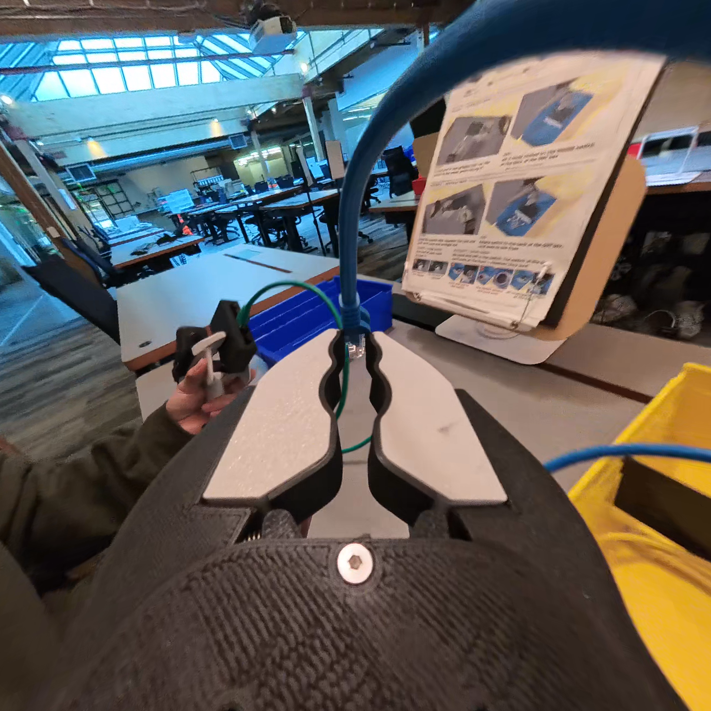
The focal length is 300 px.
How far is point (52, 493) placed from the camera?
1.299 feet

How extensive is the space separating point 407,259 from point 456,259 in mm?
116

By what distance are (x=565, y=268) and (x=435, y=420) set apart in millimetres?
430

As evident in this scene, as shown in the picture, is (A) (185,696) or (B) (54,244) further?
(B) (54,244)

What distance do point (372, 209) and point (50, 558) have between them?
254.6cm

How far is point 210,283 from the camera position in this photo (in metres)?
1.28

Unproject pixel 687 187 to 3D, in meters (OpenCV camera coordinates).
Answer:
(1.194, -0.606, 1.074)

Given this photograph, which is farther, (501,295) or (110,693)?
(501,295)

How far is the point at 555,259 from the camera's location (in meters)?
0.41

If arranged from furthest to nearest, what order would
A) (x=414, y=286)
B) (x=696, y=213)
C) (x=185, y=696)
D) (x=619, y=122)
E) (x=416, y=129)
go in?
1. (x=416, y=129)
2. (x=696, y=213)
3. (x=414, y=286)
4. (x=619, y=122)
5. (x=185, y=696)

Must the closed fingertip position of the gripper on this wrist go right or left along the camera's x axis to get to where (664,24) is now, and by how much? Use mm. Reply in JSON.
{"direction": "right", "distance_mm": 38}

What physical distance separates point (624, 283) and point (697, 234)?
40.1cm

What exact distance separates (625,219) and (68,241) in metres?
5.26

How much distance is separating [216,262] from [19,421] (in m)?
2.16

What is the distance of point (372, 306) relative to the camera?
0.64 m

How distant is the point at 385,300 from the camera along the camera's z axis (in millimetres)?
665

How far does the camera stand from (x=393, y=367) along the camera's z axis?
10.4 centimetres

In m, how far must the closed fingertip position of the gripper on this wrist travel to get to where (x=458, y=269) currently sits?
0.44

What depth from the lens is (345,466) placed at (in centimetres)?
42.4

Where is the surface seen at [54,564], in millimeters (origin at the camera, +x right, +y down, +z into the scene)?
(-396, 275, 393)

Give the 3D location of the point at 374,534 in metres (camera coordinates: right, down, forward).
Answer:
(0.021, 0.204, 0.340)

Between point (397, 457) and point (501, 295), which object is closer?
point (397, 457)

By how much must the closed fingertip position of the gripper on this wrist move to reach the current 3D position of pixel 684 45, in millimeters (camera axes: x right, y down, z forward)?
(41, -31, -107)

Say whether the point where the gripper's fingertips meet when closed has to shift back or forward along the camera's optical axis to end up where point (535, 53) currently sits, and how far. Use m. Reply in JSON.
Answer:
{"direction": "back", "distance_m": 0.098}

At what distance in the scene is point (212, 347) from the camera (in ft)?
1.26

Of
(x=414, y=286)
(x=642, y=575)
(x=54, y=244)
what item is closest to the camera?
(x=642, y=575)

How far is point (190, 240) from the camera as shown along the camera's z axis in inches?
108.36
